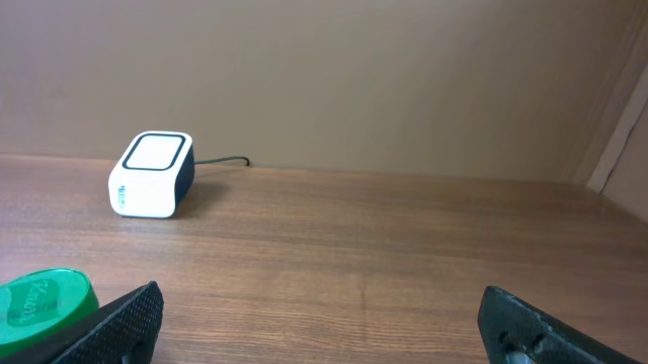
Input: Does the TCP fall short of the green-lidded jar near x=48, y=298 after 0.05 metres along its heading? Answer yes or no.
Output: yes
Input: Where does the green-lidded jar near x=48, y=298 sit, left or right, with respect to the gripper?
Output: left
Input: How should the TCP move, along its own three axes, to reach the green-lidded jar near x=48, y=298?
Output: 0.180 metres to the left, then 0.089 metres down, then 0.089 metres forward
